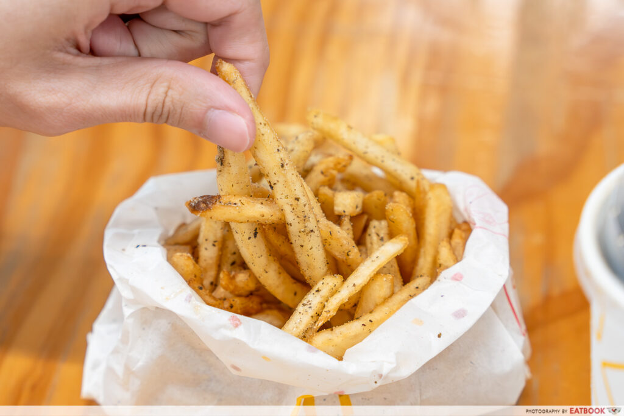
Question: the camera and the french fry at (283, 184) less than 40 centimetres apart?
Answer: Yes.

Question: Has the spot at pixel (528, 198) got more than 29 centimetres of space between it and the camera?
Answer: Yes.

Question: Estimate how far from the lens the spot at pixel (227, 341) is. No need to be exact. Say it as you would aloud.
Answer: Twenty-six centimetres.

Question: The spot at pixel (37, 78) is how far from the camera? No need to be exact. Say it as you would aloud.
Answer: Twenty-six centimetres.

